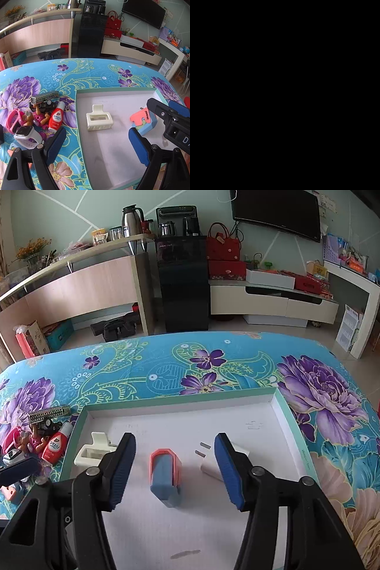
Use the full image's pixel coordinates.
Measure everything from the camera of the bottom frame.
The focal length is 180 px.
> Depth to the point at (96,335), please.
117.7cm
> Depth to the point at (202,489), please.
17.1cm
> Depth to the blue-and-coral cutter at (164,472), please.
12.3cm
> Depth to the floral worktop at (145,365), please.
33.0cm
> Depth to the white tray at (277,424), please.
22.9cm
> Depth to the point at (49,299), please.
109.6cm
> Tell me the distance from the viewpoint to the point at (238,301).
120.0cm
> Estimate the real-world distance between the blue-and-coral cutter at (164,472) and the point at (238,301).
131.4cm
